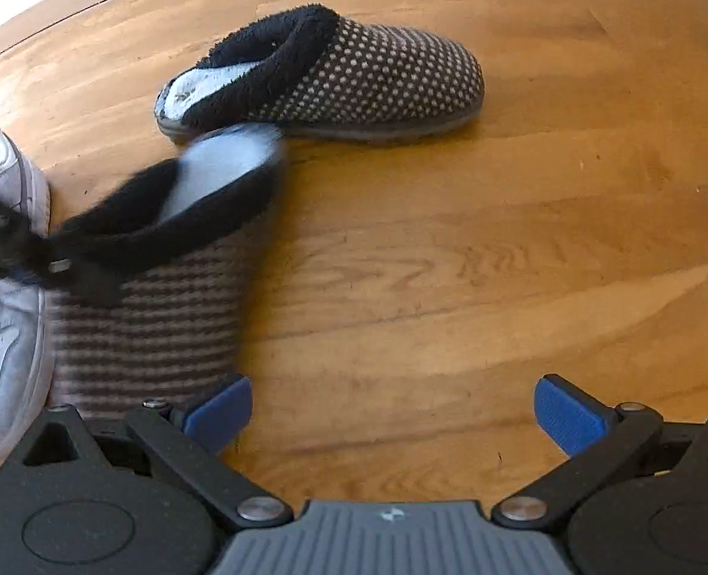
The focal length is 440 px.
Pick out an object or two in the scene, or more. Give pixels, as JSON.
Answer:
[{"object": "wooden floor", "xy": [565, 220]}]

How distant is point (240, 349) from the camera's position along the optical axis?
23.7 centimetres

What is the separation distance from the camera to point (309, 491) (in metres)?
0.201

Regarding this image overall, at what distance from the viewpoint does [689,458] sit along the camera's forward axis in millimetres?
58

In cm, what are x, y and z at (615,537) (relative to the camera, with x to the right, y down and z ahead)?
(3.4, 3.3, 4.4)

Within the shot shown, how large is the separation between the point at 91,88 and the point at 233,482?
0.479 m

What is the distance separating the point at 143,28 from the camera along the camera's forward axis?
1.384ft

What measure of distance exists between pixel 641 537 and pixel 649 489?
0.48 inches

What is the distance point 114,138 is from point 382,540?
1.271ft

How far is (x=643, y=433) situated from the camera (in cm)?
7.0

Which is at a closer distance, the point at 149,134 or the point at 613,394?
the point at 613,394

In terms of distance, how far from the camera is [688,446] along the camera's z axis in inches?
2.67

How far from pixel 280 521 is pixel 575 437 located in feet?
0.244

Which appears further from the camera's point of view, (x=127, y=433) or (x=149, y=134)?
(x=149, y=134)

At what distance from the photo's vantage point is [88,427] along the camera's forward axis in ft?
0.265

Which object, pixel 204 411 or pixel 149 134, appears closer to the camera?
pixel 204 411

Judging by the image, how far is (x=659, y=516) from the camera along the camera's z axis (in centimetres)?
4.5

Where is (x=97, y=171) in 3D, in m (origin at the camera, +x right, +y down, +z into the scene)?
(-0.216, -0.094, 0.317)
